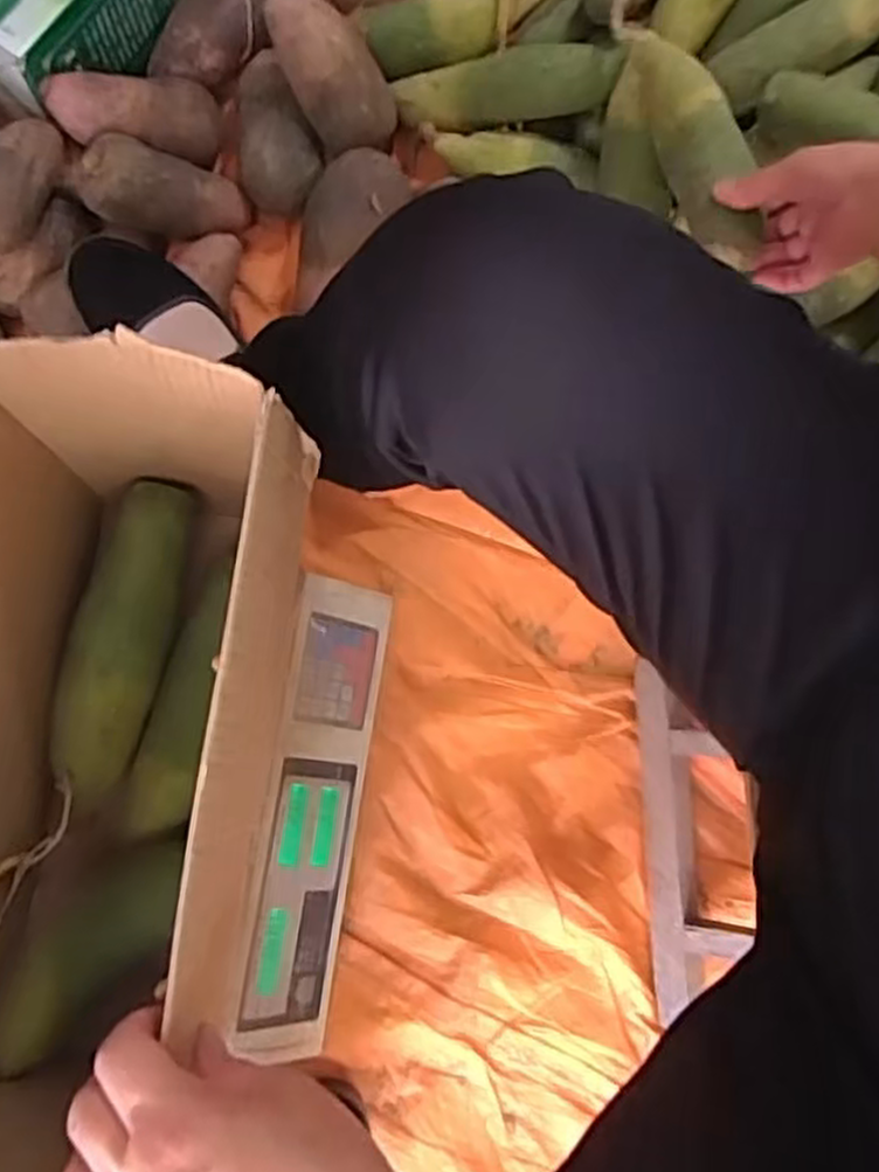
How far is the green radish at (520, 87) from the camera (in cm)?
73.7
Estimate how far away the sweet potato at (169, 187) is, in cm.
72.6
